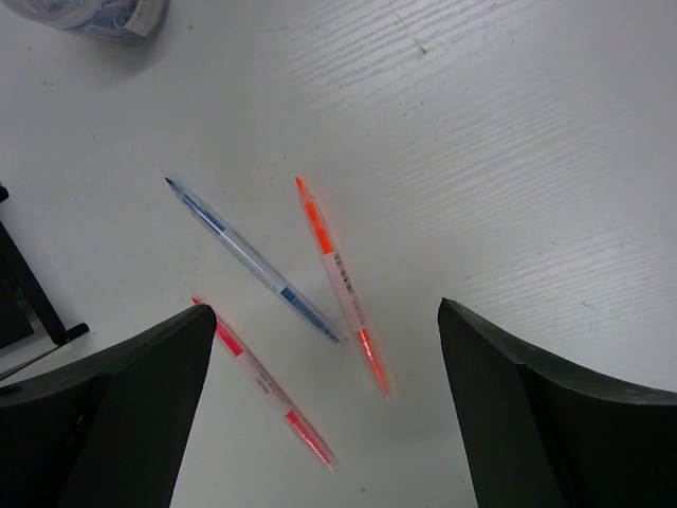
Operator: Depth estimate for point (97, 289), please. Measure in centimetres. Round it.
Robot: 27 cm
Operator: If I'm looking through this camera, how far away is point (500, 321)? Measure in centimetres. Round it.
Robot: 24 cm
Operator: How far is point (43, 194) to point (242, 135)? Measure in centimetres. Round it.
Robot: 14 cm
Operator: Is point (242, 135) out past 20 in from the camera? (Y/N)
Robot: N
